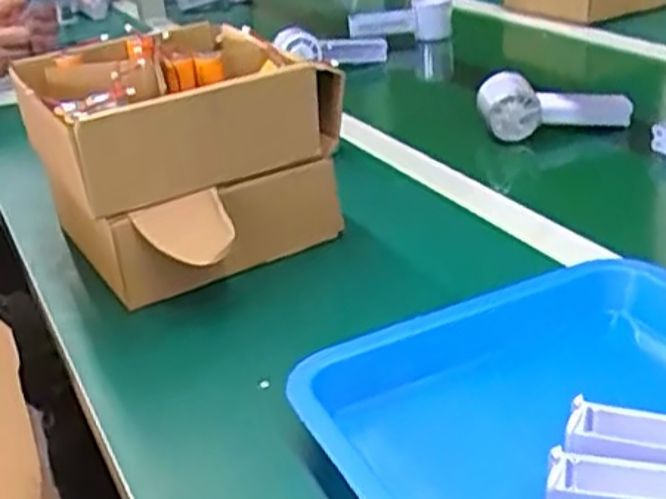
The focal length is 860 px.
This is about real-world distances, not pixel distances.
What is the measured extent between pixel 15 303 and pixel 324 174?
550 mm

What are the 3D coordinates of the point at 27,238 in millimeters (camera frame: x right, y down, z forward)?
(-306, -11, 865)

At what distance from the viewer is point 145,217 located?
627mm

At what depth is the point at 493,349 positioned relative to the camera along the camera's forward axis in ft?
1.817

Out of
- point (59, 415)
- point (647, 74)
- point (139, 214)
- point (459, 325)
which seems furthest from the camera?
point (647, 74)

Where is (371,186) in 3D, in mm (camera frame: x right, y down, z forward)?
(46, -74, 1018)

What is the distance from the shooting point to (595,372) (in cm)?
56.8

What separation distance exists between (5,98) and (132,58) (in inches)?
23.17

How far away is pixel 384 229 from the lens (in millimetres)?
1067

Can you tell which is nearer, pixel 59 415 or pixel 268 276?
pixel 268 276

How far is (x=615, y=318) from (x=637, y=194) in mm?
486

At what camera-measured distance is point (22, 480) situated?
50.3cm

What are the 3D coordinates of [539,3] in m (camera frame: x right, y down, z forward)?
(0.347, -0.413, 1.440)

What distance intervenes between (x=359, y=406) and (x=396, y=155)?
531 millimetres

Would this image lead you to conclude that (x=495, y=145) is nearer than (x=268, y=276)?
No

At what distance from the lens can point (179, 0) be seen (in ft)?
6.012

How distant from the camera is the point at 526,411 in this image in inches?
22.30

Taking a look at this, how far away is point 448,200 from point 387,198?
0.082m

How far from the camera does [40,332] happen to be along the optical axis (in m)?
1.030

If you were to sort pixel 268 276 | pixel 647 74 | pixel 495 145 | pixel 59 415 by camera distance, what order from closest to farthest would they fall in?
pixel 268 276, pixel 495 145, pixel 59 415, pixel 647 74

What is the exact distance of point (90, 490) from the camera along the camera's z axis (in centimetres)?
119.9

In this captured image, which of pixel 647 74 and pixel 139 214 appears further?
pixel 647 74

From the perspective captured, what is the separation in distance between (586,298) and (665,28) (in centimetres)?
94.6
